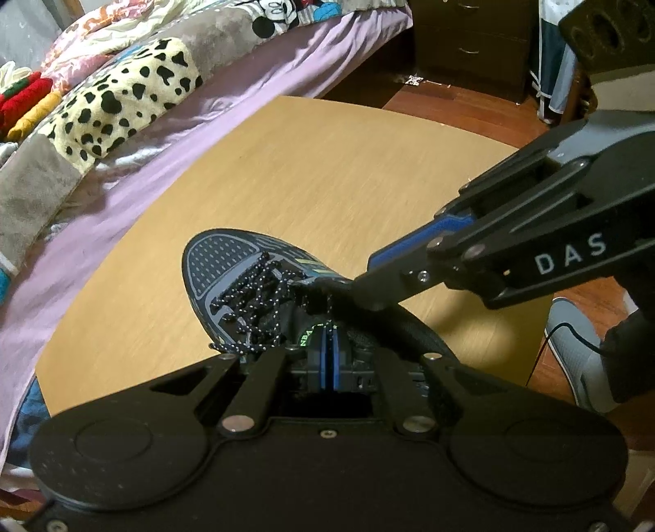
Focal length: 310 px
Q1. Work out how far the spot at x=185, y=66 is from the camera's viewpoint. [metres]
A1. ~0.416 m

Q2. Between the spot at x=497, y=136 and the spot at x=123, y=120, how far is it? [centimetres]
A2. ~97.5 cm

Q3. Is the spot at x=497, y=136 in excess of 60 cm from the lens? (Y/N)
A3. Y

